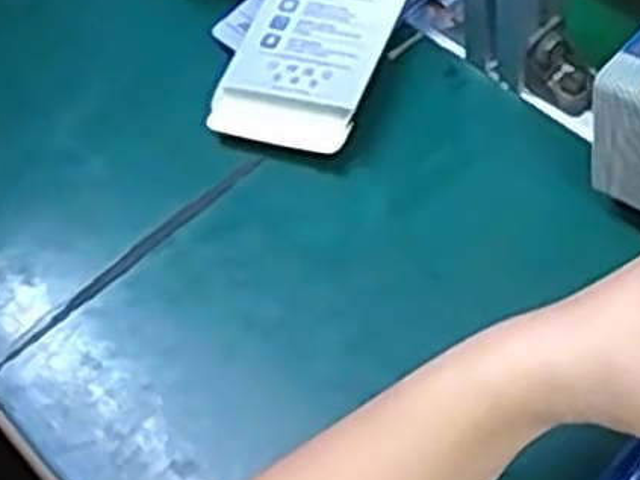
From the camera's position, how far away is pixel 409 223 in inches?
22.14

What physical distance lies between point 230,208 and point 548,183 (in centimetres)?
16.2

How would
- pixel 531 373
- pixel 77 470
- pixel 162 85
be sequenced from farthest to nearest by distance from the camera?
1. pixel 162 85
2. pixel 77 470
3. pixel 531 373

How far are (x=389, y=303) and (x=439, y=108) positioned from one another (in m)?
0.12

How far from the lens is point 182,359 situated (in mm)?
532

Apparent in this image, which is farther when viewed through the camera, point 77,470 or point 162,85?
point 162,85

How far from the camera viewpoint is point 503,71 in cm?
58.5

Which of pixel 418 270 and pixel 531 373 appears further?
pixel 418 270

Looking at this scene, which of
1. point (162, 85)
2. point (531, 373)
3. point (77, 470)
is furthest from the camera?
point (162, 85)

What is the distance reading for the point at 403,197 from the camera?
1.869ft

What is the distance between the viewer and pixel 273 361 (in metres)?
0.53

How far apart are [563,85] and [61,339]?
0.28m

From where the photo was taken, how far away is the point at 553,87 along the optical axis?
0.59 metres

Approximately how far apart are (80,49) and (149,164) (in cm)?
10.2

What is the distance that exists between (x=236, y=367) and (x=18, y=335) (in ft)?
0.35

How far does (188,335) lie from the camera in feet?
1.77

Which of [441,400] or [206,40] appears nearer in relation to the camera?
[441,400]

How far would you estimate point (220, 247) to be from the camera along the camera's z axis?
0.57 m

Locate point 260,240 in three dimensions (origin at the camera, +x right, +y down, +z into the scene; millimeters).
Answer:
(-29, -1, 565)

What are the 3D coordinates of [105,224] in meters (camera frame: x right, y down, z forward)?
(-0.108, -0.009, 0.582)

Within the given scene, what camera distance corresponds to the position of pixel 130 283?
561mm

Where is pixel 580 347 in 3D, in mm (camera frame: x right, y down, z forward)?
(91, 37, 392)

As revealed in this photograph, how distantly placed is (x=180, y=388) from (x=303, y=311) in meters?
0.07
